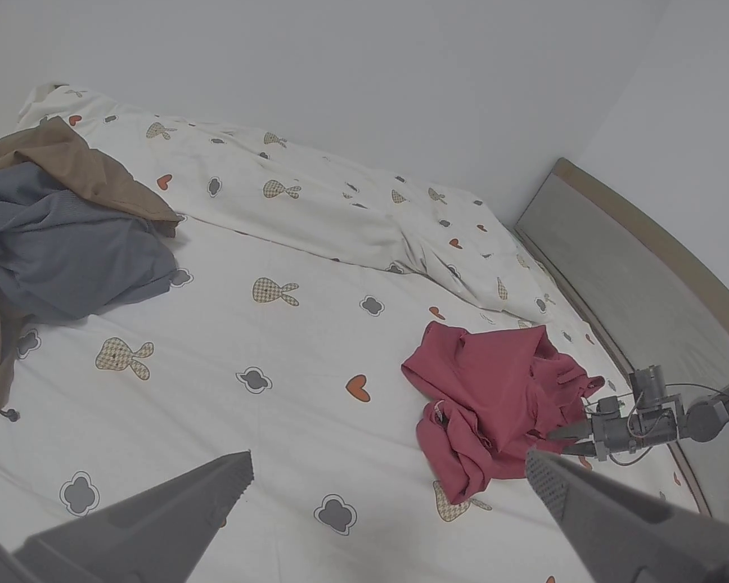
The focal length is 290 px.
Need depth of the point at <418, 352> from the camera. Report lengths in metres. 0.442 m
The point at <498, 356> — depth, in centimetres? 43.5 cm
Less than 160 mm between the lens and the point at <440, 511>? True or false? false
